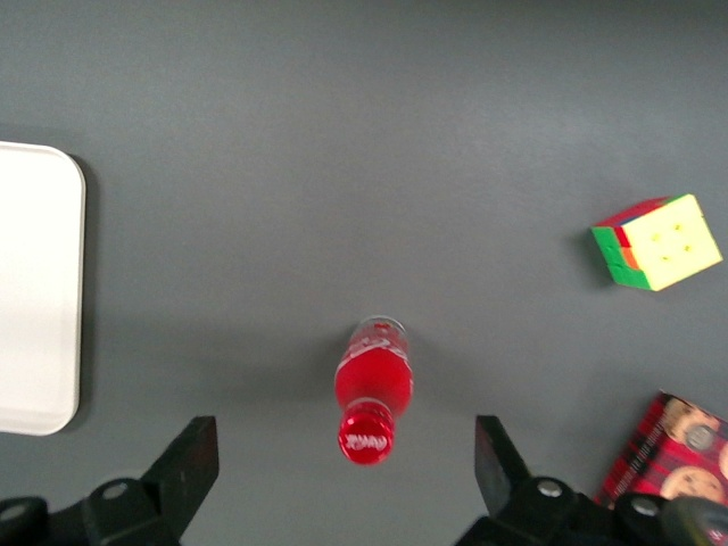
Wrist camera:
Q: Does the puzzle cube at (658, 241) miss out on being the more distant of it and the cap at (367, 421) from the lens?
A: no
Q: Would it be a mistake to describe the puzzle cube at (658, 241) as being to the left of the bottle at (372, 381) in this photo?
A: yes
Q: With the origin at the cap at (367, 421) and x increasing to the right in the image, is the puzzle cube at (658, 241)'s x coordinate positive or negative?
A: positive
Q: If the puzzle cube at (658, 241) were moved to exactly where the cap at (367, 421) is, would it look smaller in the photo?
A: no
